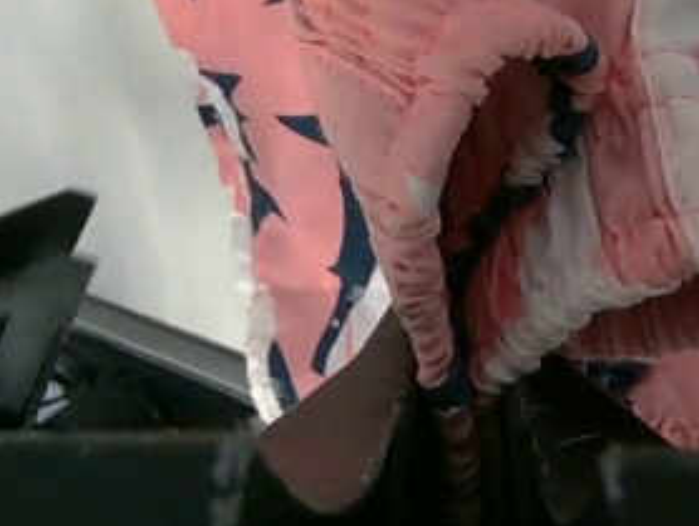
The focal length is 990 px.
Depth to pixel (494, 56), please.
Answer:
about 102mm
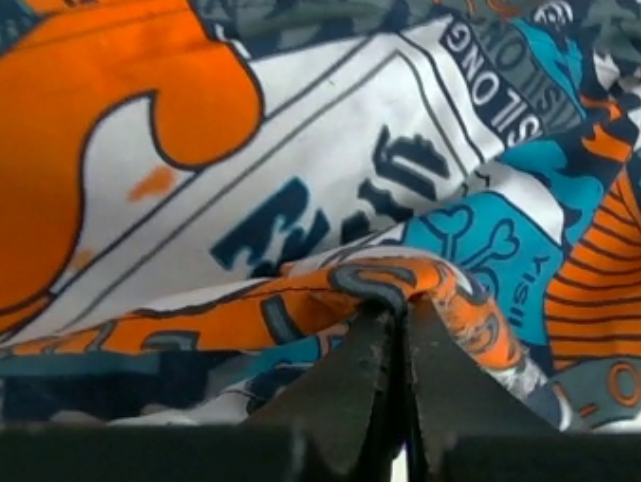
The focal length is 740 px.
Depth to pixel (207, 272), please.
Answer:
about 271mm
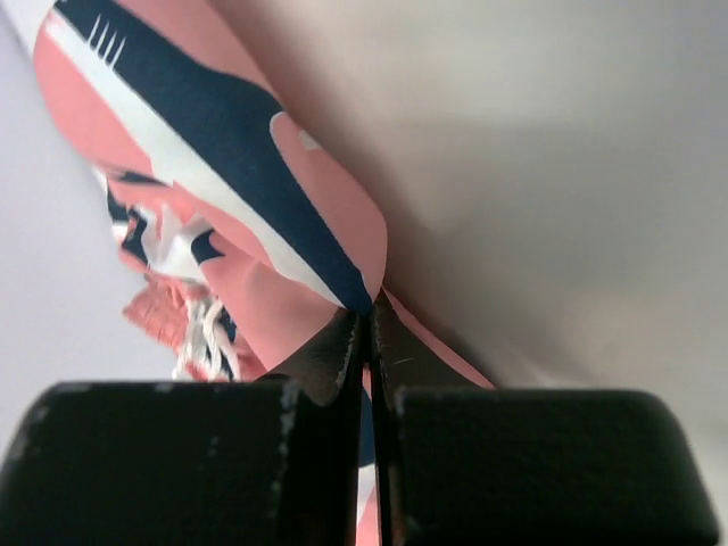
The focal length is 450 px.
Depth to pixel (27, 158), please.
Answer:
about 360mm
